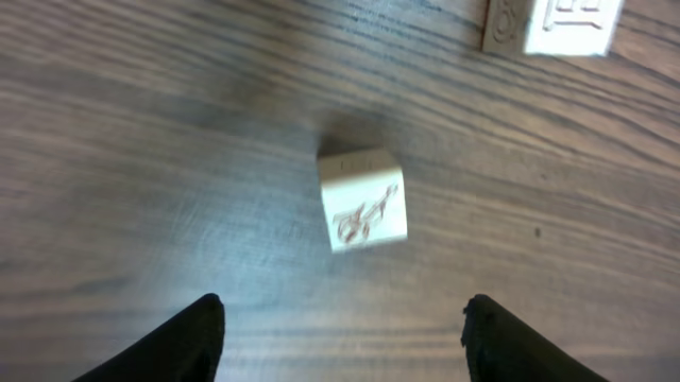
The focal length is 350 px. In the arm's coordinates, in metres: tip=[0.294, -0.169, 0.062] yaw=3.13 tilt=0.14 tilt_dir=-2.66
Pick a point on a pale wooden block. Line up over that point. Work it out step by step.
Pale wooden block: pixel (359, 175)
Going straight down, the gripper lands at: (326, 242)
Offset right in the picture ≈ 0.012 m
Offset up in the picture ≈ 0.025 m
Picture right, in the arm's axes = (cos(yaw), sin(yaw)) = (cos(3.13), sin(3.13)) = (-1.000, 0.012)
Picture up, in the arm's axes = (-sin(yaw), cos(yaw)) = (-0.012, -1.000)
Move = offset right × picture right + offset up × picture up = 0.012 × (-1.000, 0.012) + 0.025 × (-0.012, -1.000) = (-0.012, -0.025) m
New position = tip + move = (0.294, -0.169) + (-0.012, -0.025) = (0.282, -0.194) m
Distance to move = √((-0.012)² + (-0.025)²) = 0.028 m
Lined up already (within 0.02 m)? 0.028 ≥ 0.02, so no
